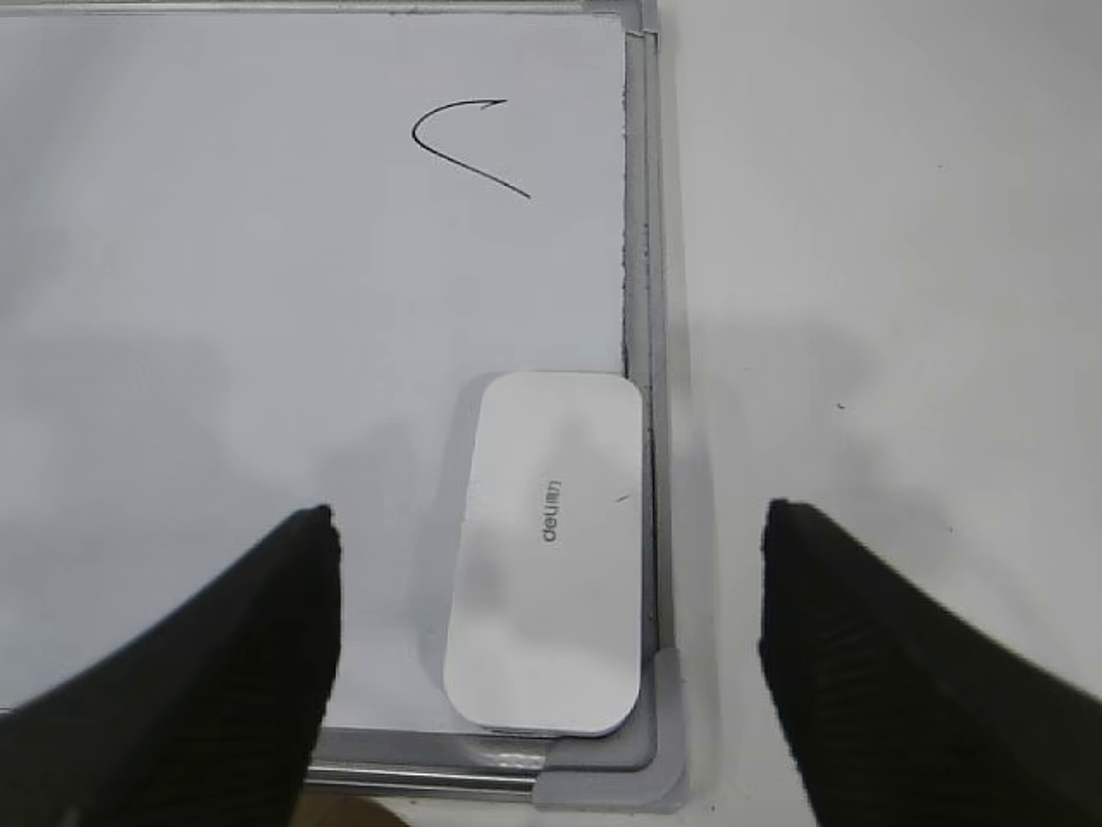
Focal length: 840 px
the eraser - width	2.4 inches.
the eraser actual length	5.1 inches.
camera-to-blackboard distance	15.8 inches.
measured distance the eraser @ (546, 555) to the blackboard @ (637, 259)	6.8 inches.
